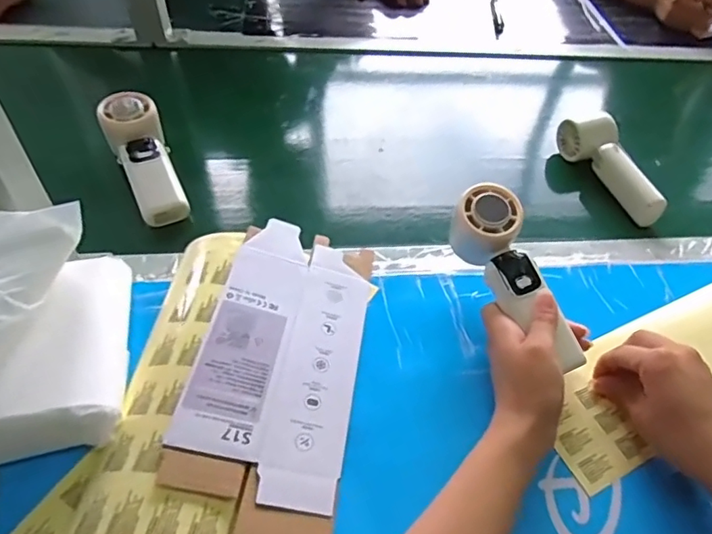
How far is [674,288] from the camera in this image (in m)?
0.499

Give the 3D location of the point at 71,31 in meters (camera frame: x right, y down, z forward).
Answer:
(-0.392, -0.332, 0.798)

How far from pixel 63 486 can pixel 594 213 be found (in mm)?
565

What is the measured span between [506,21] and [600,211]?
1.536 feet

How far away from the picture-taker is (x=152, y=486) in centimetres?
35.9

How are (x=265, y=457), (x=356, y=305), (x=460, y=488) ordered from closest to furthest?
(x=460, y=488)
(x=265, y=457)
(x=356, y=305)

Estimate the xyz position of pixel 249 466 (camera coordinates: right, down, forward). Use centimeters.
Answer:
(-6.8, 13.1, 37.6)

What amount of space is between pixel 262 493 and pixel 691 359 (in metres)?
0.304

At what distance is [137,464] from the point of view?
1.206ft

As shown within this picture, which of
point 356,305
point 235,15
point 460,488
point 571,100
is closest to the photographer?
point 460,488

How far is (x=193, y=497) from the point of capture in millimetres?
359

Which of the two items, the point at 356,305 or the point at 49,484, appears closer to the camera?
the point at 49,484

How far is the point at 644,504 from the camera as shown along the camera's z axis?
14.69 inches

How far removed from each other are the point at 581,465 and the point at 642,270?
0.222 meters

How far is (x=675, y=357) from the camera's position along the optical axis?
357 mm

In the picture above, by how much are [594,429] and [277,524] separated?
24.0cm

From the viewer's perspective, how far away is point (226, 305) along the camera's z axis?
17.41 inches

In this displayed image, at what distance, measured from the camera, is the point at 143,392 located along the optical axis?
405mm

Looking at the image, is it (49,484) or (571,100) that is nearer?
(49,484)

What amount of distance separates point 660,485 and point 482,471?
155 millimetres

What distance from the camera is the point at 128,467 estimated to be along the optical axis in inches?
14.49

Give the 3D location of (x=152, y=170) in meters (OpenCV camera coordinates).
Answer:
(-0.207, -0.101, 0.587)
